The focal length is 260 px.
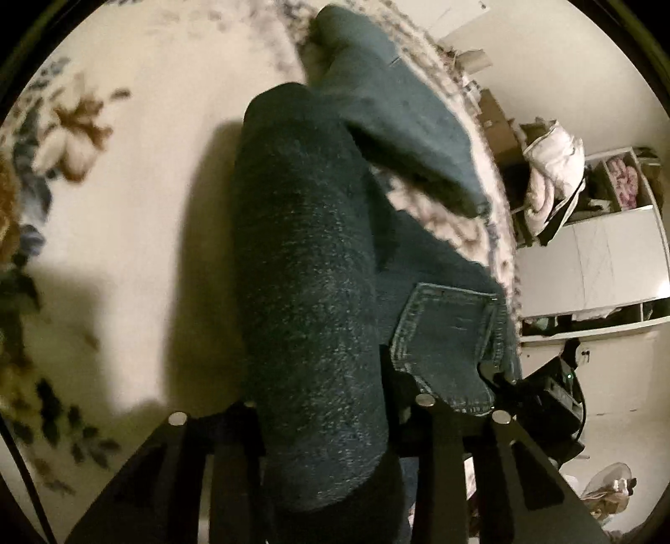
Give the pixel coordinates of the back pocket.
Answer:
(444,339)

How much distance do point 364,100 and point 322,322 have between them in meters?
0.15

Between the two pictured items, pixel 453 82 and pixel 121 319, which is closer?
pixel 121 319

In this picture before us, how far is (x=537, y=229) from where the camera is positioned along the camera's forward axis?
49.73 inches

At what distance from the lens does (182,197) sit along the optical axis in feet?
0.30

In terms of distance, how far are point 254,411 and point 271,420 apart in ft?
0.04

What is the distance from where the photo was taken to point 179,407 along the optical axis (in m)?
0.08

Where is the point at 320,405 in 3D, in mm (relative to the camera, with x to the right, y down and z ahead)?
(-4, 33, 63)

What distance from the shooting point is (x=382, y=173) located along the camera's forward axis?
0.19 metres

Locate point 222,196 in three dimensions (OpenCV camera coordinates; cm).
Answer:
(-5.2, -4.0, 10.5)

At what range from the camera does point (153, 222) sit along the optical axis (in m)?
0.08

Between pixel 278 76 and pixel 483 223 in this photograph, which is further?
pixel 483 223

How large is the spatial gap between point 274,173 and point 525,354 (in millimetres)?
3044

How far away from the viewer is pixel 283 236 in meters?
0.08

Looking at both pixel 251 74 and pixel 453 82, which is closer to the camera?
pixel 251 74

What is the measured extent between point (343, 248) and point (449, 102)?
0.60m

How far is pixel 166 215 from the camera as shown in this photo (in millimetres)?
87

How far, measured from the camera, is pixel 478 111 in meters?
1.09

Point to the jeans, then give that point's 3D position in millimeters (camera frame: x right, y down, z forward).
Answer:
[310, 268], at (-7, -4, 75)

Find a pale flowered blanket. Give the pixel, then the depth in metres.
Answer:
(126, 234), 0.075 metres
